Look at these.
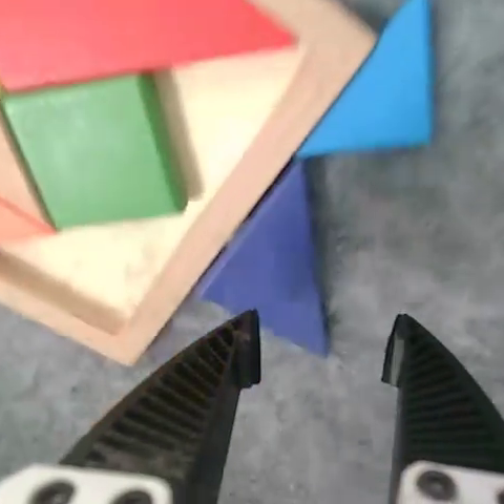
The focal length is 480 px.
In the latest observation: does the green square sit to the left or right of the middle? left
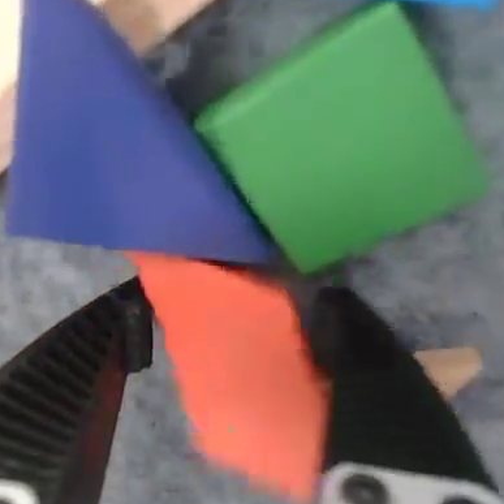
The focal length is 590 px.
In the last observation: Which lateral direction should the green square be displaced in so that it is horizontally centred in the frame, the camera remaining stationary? left
